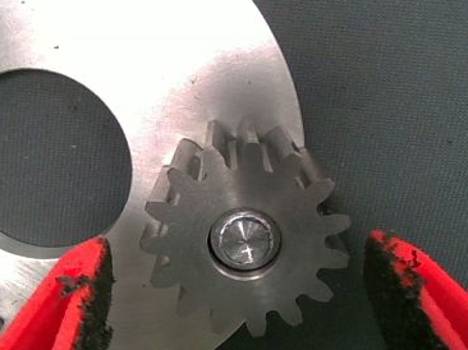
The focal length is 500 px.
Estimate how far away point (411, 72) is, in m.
0.12
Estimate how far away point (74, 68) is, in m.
0.12
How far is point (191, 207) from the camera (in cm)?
9.5
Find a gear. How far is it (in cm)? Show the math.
Location: (244, 230)
Edge pixels: (156, 184), (324, 268)
Size in the image = √((324 − 156)² + (268 − 184)²) = 188 px
Actual size ≈ 3.7 cm
Distance from the camera = focal length × actual size / size in the image = 500 × 3.7 / 188 = 9.8 cm
